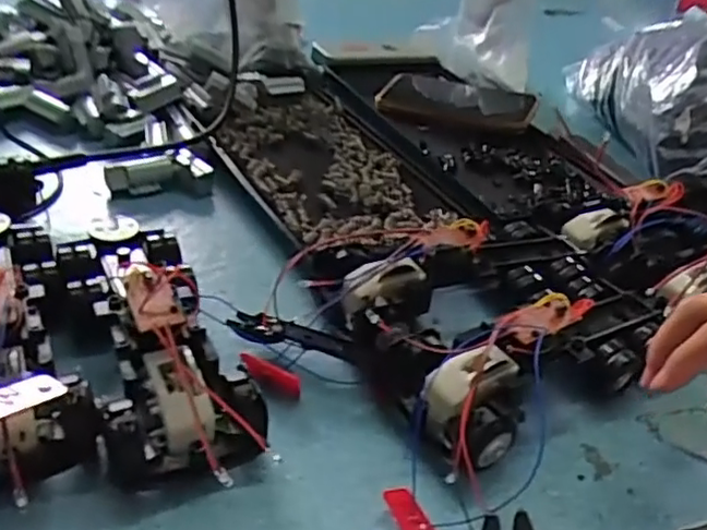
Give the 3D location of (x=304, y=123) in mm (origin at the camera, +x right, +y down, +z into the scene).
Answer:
(-48, -140, 684)

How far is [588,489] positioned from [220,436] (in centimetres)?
18.7

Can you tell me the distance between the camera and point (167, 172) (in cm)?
56.5

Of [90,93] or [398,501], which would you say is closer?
[398,501]

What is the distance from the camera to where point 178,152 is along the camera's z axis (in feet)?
1.843

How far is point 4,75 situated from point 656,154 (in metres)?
0.612

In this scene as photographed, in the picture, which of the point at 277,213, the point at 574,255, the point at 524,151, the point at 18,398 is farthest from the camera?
the point at 524,151

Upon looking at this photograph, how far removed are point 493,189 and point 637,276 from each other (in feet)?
0.613

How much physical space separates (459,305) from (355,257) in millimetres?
78

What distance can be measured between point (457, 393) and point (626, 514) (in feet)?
0.333

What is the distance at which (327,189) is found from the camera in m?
0.570

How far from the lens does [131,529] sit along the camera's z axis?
303 millimetres

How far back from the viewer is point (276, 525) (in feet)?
1.035

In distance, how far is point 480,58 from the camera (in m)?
0.856

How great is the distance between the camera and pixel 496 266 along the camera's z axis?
457mm

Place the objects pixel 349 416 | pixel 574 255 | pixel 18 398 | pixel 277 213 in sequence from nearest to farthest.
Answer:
pixel 18 398
pixel 349 416
pixel 574 255
pixel 277 213

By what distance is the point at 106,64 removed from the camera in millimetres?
698

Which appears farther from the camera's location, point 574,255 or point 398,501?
point 574,255

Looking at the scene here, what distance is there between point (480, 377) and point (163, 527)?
0.169 metres

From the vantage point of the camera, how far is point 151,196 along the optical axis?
53.9 centimetres

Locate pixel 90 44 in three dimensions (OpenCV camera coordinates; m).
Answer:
(-0.268, -0.225, 0.704)

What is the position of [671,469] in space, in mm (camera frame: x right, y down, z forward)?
(171, 110, 372)

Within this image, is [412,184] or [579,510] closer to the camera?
[579,510]
